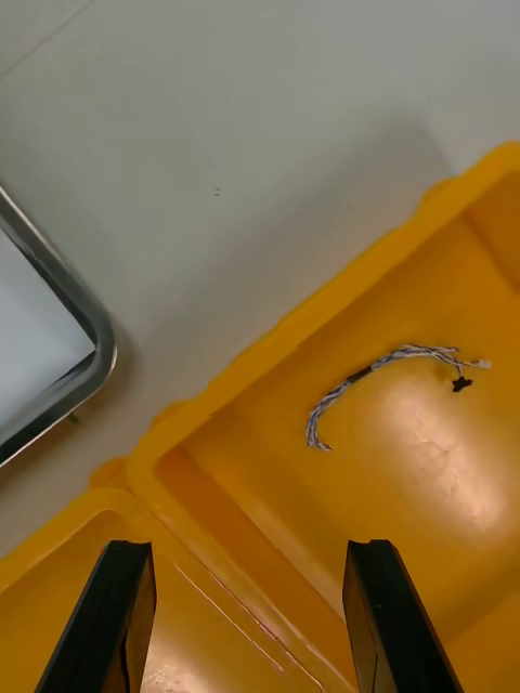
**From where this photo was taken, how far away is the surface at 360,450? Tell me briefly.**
From the viewpoint of this photo, the surface at 360,450 is 32.6 centimetres away.

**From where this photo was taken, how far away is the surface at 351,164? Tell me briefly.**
From the viewpoint of this photo, the surface at 351,164 is 29.6 centimetres away.

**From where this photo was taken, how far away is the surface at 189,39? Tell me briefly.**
From the viewpoint of this photo, the surface at 189,39 is 27.4 centimetres away.

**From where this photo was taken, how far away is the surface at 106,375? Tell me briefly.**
From the viewpoint of this photo, the surface at 106,375 is 27.5 centimetres away.

